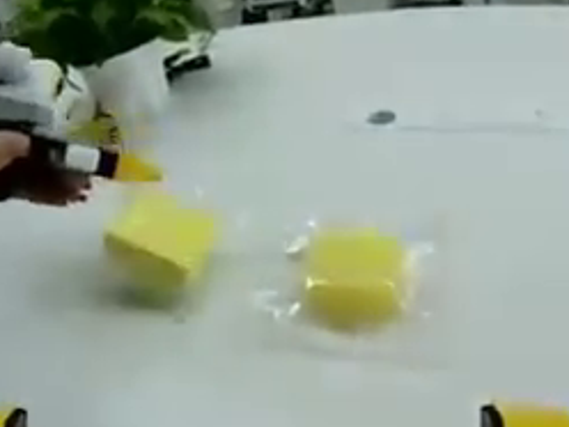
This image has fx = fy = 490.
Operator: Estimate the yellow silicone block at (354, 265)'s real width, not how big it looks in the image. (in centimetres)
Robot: Around 7.6 centimetres, I'd say.
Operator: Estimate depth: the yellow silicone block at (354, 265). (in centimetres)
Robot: It's roughly 36.1 centimetres from the lens.
